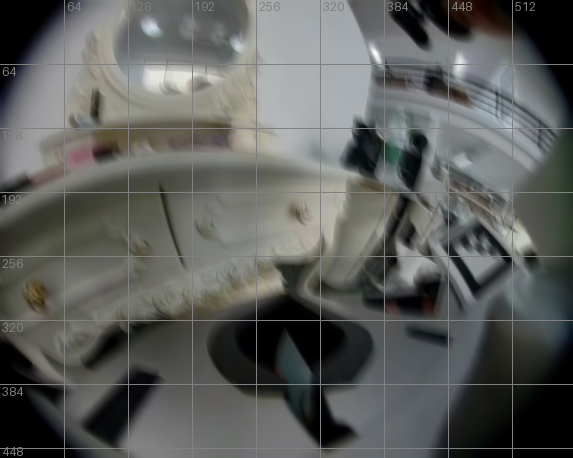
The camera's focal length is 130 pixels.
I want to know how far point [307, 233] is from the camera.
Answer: 30.9 cm
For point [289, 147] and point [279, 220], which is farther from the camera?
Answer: Point [289, 147]
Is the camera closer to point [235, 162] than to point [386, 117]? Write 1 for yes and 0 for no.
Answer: 1
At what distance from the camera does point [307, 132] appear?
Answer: 71.3 cm
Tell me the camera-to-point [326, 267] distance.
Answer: 86.1 cm
